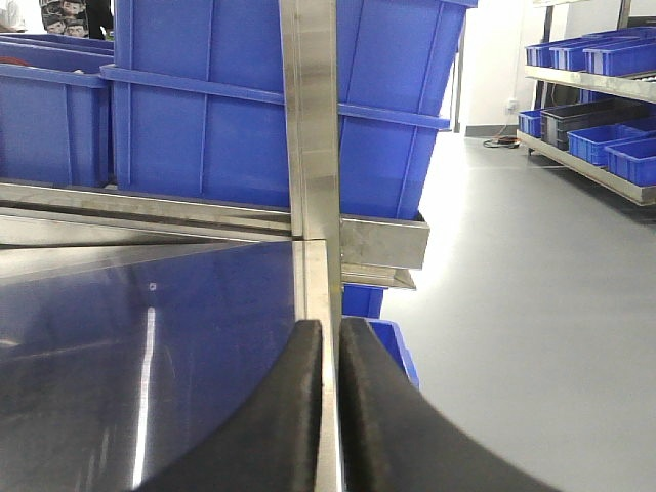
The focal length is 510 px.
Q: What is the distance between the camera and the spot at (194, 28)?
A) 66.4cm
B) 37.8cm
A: A)
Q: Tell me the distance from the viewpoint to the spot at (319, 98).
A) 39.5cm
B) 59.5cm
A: B)
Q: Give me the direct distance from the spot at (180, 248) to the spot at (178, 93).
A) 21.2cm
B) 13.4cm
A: A)
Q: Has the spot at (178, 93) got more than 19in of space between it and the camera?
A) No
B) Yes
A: B)
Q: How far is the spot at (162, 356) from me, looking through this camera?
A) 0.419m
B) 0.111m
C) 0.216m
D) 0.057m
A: A)
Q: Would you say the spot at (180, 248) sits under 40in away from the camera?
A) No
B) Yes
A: B)
